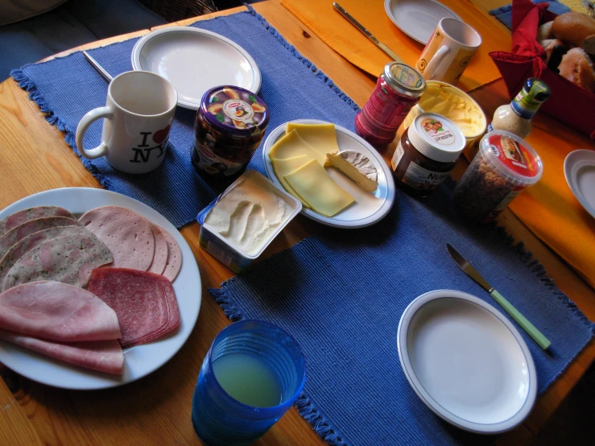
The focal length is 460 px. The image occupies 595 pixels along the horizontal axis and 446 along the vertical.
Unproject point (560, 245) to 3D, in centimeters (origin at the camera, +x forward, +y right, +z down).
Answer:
(95, 55, 5)

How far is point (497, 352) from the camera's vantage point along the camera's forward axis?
75 centimetres

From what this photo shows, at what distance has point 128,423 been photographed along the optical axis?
0.53 metres

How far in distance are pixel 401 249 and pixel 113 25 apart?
1.18 meters

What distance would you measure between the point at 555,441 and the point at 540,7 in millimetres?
1468

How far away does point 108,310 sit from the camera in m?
0.55

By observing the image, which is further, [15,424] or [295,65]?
[295,65]

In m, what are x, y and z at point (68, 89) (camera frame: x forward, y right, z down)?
(0.85, -0.43, -0.25)

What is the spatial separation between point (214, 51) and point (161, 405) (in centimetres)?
78

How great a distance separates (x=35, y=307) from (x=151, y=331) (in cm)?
13

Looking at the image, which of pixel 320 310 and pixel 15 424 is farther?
pixel 320 310

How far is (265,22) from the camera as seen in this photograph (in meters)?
1.18

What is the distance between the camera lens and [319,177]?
86 centimetres

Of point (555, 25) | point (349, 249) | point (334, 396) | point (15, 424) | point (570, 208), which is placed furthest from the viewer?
point (555, 25)

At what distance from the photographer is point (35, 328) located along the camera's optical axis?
0.51 m

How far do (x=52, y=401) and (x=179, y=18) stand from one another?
1.42m

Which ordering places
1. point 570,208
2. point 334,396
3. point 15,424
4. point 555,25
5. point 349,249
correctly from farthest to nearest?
1. point 555,25
2. point 570,208
3. point 349,249
4. point 334,396
5. point 15,424

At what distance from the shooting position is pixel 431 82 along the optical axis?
1.08m

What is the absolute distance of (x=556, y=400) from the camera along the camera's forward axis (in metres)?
0.74

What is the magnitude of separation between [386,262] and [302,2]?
2.67 feet

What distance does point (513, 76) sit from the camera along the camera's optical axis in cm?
119

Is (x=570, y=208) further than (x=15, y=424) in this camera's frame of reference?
Yes

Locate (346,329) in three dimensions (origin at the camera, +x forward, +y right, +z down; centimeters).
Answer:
(71, 8, 17)
